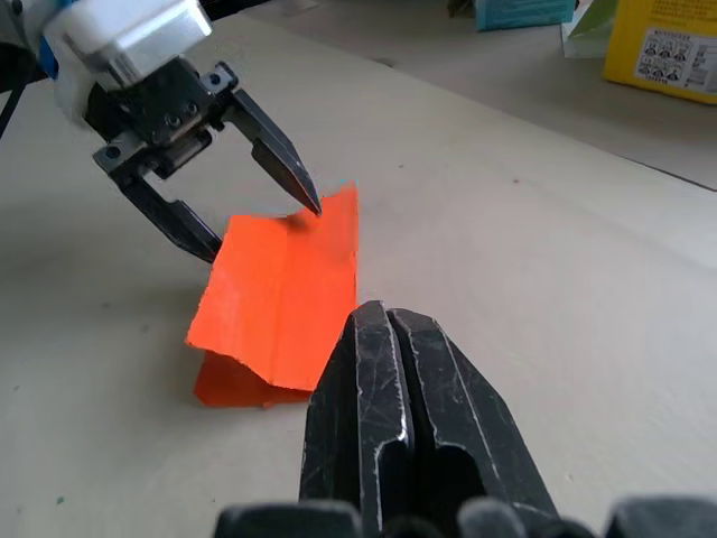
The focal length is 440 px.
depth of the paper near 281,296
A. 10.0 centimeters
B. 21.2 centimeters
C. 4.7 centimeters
B. 21.2 centimeters
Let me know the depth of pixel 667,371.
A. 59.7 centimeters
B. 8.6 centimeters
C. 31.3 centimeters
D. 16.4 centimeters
D. 16.4 centimeters
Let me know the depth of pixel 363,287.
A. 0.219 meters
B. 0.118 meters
A. 0.219 meters
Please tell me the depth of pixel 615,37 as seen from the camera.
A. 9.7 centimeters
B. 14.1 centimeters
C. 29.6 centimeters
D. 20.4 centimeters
C. 29.6 centimeters
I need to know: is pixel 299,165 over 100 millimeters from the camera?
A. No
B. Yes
B. Yes
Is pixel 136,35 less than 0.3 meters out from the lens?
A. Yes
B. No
A. Yes
